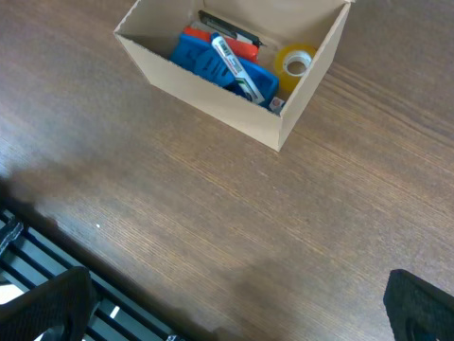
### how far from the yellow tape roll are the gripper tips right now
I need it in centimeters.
~33.5 cm

